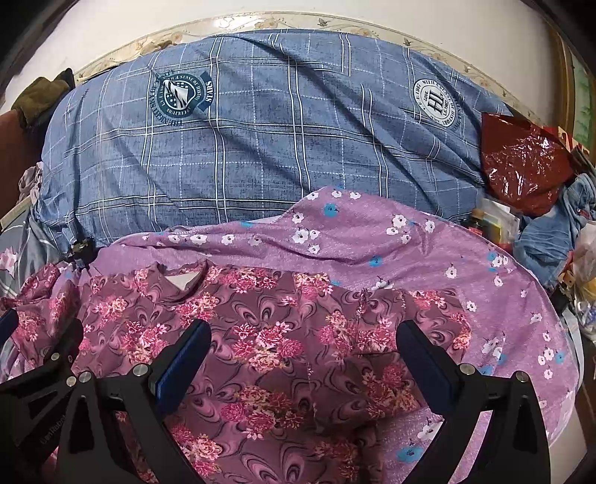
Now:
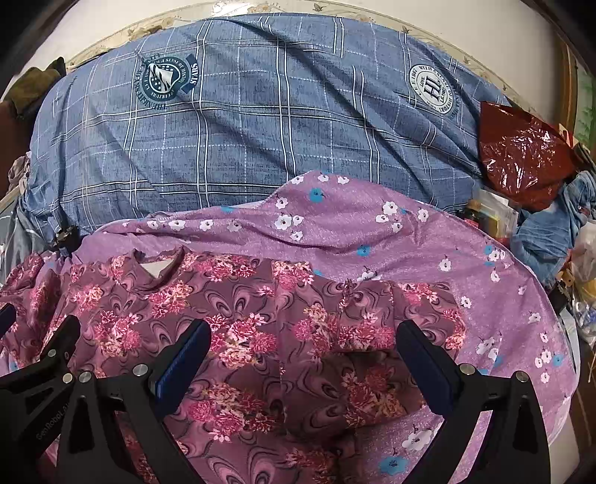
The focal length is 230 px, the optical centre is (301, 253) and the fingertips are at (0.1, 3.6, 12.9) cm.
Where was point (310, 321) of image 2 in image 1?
[332, 327]
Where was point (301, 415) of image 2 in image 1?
[329, 410]
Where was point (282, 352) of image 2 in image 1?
[309, 355]
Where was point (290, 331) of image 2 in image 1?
[315, 336]
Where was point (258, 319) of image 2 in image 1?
[284, 326]
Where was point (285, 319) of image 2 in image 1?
[310, 326]
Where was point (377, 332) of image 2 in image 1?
[392, 335]
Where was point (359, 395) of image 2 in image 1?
[378, 391]
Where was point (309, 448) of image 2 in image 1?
[335, 441]
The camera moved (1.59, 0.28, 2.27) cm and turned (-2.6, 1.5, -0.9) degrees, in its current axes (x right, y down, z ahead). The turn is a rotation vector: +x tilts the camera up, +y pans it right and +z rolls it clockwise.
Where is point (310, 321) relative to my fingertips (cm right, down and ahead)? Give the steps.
In image 1: (332, 327)
Lens distortion: too large to triangulate
Estimated depth ≈ 20.3 cm
Right of the camera = (x - centre x) × depth / focal length = (310 - 301) × 20.3 / 230 = 0.8 cm
Down from the camera = (y - centre y) × depth / focal length = (321 - 253) × 20.3 / 230 = 6.0 cm
From the fingertips = (right, down, depth) - fingertips = (0.8, 6.0, 20.3) - (0.1, 3.6, 12.9) = (0.7, 2.4, 7.4) cm
Between the fingers? no
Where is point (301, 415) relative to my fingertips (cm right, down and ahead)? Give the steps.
In image 1: (329, 410)
Lens distortion: large, but it mostly cancels out here
With the camera's turn undone = (329, 410) rotated by (2.6, -1.5, 0.9) degrees = (320, 395)
Shift in y = 395 - 415 = -20 px
Pixels from centre = 395 - 253 = 142 px
Depth = (focal length × move down - pixels from centre × move ahead) / shift = (230 × 0.28 - 142 × 2.27) / (-20) = (64.4 - 322.34) / (-20) = -257.94 / (-20) = 12.9 cm
Right of the camera ≈ 0.0 cm
Down from the camera ≈ 11.1 cm
From the fingertips = (right, down, depth) - fingertips = (0.0, 11.1, 12.9) - (0.1, 3.6, 12.9) = (-0.1, 7.5, 0.0) cm
Between the fingers? no
